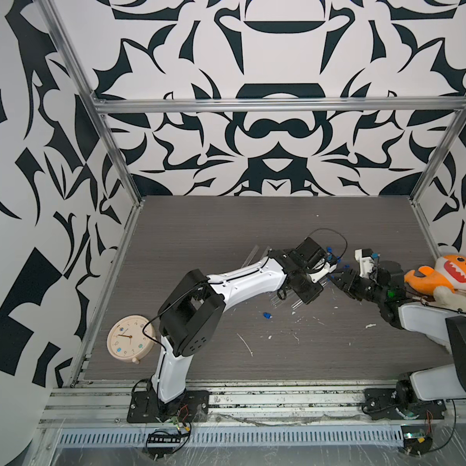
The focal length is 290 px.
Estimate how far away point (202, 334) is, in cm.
49.5
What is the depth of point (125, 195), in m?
1.239
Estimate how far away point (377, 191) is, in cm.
128.8
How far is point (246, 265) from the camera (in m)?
1.021
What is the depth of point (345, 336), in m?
0.869
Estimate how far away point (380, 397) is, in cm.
75.8
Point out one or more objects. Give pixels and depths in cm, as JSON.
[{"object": "aluminium frame front rail", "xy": [346, 405], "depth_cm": 76.3}]
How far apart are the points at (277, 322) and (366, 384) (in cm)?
29.4
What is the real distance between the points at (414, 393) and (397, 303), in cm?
19.5
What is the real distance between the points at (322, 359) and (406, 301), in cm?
29.1
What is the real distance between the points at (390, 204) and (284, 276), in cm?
82.2
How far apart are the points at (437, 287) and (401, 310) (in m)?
0.259
